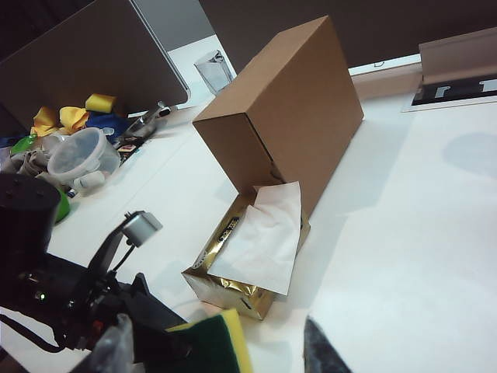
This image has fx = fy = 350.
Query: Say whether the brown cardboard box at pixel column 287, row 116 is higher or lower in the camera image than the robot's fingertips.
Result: In the camera image, the brown cardboard box at pixel column 287, row 116 appears higher than the robot's fingertips.
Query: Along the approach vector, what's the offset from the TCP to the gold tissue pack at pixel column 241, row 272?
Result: 20.6 centimetres ahead.
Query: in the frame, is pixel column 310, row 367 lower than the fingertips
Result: Yes.
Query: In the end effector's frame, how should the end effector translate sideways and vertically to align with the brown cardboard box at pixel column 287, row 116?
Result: It's 4.3 centimetres to the right and 6.8 centimetres down in the gripper's frame.
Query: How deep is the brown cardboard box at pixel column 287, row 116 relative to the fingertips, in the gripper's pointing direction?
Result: Close to 33.8 centimetres.
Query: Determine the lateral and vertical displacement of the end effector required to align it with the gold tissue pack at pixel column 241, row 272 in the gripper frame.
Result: To center the gold tissue pack at pixel column 241, row 272 on the tool axis, the gripper moves 0.7 centimetres to the left and 19.0 centimetres down.
